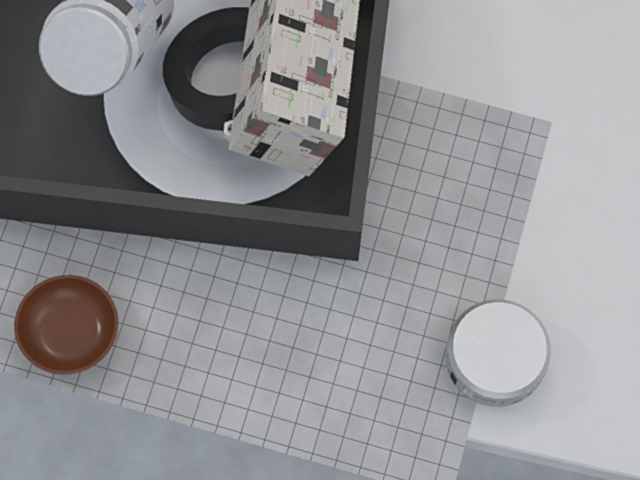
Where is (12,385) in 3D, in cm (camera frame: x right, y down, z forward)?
(-39.3, 18.6, 232.0)

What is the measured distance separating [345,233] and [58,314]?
0.253m

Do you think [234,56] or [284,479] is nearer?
[234,56]

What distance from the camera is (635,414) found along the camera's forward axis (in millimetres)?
1510

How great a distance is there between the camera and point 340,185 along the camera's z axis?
1.569 metres

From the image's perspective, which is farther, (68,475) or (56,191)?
(68,475)

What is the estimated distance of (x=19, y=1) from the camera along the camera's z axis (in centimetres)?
162.2

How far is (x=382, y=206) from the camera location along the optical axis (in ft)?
5.139

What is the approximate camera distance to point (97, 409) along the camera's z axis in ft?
7.585

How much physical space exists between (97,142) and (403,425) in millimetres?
362

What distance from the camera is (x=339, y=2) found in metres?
1.501

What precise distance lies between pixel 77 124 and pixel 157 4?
5.60 inches

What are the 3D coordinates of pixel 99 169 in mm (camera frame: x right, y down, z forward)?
(-191, -61, 1570)

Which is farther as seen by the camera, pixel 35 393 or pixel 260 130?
pixel 35 393

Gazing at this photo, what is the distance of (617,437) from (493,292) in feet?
0.523

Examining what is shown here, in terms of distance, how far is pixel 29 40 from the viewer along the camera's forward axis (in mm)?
1609

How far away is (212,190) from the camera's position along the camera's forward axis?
1547 mm

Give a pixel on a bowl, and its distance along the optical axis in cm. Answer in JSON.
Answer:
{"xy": [66, 324], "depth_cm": 152.3}
